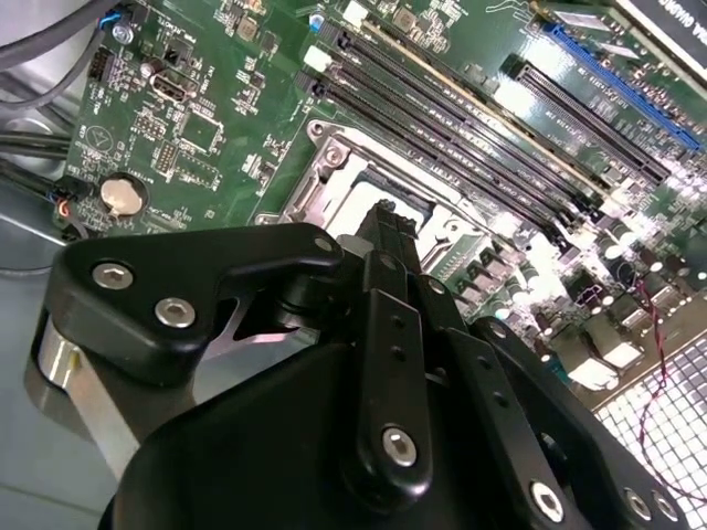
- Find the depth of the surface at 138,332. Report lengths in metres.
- ~0.066 metres
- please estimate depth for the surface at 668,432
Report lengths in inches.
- ~10.2 inches
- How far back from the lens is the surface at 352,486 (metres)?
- ~0.061 metres
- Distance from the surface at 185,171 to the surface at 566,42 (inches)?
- ~6.9 inches
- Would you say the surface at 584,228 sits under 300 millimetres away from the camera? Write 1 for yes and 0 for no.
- 1
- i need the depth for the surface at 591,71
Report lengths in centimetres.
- ~18.2 centimetres
